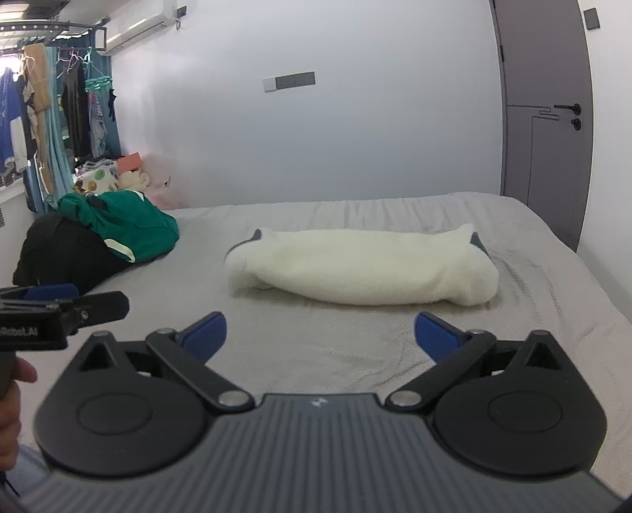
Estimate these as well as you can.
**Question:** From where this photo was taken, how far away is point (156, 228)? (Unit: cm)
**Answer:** In camera coordinates, point (156, 228) has a depth of 76 cm.

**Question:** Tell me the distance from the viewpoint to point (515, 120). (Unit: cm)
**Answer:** The scene depth at point (515, 120) is 145 cm.

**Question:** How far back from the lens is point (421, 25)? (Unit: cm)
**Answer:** Point (421, 25) sits 141 cm from the camera.

